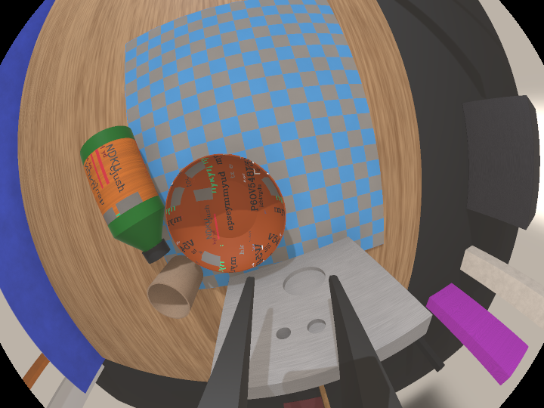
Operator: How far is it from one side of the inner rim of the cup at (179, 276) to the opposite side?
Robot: 4.7 centimetres
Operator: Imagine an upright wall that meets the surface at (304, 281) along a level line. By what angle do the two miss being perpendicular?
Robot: 90°
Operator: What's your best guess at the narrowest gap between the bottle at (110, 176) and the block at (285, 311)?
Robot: 7.6 centimetres
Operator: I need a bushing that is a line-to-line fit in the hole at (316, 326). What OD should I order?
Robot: 1.4 centimetres
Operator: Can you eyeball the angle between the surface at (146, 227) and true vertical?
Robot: 32°
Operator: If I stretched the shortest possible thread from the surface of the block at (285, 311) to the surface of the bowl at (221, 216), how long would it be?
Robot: 2.2 centimetres
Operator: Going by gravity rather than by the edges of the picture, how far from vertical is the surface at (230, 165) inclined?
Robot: 46°
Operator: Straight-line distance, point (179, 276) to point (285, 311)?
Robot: 11.2 centimetres
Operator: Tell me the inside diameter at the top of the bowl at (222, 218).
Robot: 11.4 centimetres
